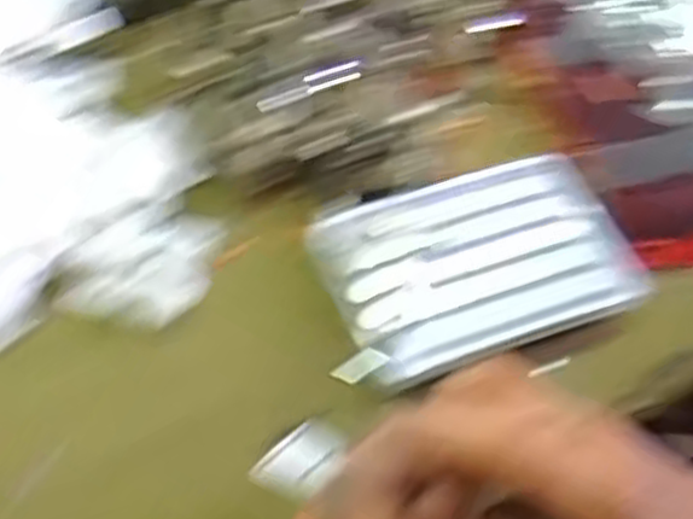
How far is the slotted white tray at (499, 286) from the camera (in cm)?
45.4
